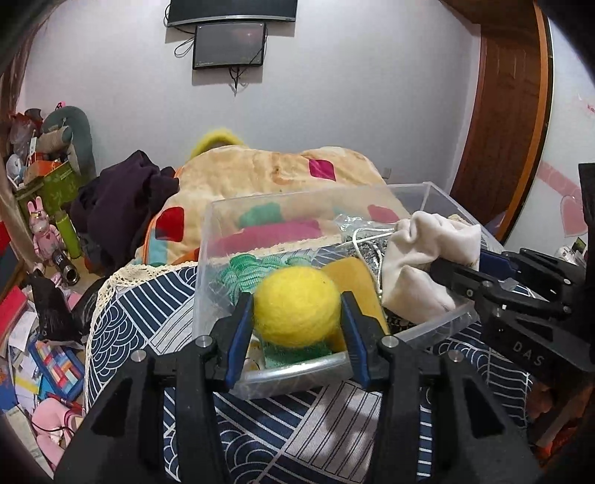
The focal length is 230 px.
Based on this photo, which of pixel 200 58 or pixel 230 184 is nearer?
pixel 230 184

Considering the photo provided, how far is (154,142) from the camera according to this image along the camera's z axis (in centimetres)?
112.7

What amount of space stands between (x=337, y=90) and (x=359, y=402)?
1.569 m

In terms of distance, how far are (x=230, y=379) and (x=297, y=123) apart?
1495 millimetres

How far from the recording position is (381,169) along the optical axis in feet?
5.622

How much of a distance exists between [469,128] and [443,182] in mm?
665

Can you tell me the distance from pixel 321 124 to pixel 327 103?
0.491ft

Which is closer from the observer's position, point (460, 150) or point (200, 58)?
point (200, 58)

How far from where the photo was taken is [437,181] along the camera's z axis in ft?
6.422

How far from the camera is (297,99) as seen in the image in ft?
4.028

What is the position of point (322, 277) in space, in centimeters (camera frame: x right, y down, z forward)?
(1.3, 1.9, 11.9)

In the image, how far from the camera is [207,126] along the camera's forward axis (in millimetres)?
1181

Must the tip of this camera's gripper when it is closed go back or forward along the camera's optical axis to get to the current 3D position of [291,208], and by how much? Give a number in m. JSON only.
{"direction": "forward", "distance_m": 0.090}

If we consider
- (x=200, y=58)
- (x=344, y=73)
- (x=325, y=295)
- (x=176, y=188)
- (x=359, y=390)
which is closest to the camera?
(x=325, y=295)

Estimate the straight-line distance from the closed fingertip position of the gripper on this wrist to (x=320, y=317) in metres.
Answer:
0.030

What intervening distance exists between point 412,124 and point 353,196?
1783 millimetres

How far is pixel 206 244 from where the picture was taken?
0.154 metres

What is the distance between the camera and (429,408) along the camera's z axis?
11.9 centimetres

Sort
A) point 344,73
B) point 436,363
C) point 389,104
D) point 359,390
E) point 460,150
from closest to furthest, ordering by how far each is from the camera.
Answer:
point 436,363 → point 359,390 → point 344,73 → point 389,104 → point 460,150

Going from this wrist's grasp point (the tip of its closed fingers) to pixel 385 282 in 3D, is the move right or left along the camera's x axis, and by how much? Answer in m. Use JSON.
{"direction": "right", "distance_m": 0.063}

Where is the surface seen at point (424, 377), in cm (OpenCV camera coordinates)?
(4.4, 4.8, 6.1)

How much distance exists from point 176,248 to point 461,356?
0.514 meters

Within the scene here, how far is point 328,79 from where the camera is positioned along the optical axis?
117.9cm

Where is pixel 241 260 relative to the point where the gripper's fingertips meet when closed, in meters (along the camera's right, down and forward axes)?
(-0.045, -0.019, 0.052)

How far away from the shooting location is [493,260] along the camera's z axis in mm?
125

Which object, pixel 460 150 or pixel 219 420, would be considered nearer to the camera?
pixel 219 420

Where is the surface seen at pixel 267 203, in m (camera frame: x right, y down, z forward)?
(-0.028, -0.036, 0.212)
